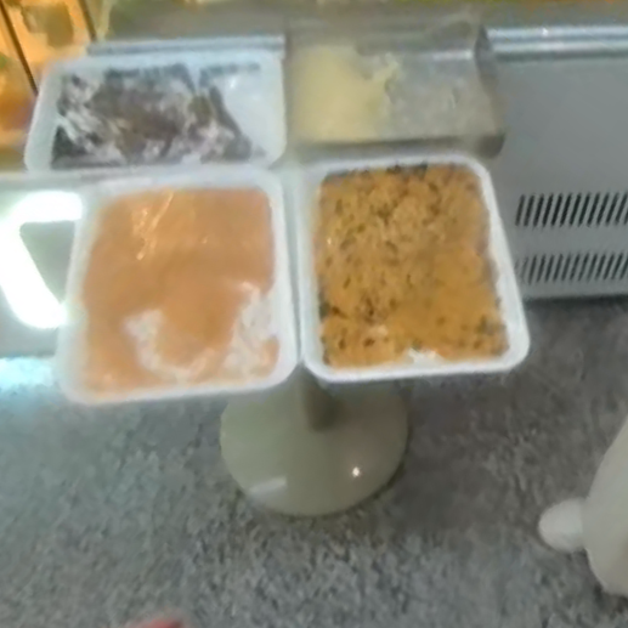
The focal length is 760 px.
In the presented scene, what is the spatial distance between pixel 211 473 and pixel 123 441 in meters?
0.22

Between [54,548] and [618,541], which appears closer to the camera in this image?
[618,541]

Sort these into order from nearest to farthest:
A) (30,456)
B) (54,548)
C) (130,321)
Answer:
1. (130,321)
2. (54,548)
3. (30,456)

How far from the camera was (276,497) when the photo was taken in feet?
5.86

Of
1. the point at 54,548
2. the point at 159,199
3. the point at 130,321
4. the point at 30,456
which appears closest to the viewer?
the point at 130,321

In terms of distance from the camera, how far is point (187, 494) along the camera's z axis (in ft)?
5.67

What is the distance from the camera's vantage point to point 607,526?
3.850 feet

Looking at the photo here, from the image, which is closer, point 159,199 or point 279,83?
point 159,199

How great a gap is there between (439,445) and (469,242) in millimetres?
790

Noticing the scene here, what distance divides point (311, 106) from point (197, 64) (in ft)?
0.79

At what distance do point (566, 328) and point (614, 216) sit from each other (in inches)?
13.04

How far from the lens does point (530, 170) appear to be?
62.03 inches

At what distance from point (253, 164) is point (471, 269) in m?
0.40

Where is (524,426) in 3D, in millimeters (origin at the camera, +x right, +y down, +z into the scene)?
(504, 270, 1763)

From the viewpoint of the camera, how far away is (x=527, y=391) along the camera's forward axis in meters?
1.85

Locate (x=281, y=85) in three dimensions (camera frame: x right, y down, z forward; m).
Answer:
(-0.051, -0.378, 1.289)

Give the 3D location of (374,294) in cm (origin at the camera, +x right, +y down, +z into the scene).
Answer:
(8.2, -2.5, 100.8)

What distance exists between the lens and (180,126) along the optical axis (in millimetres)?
1286

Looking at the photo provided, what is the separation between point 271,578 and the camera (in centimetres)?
157.1

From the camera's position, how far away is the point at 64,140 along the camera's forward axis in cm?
126.9

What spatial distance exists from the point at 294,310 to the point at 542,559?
893 mm

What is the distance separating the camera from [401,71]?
1337 mm

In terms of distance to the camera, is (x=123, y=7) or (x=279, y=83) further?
(x=123, y=7)
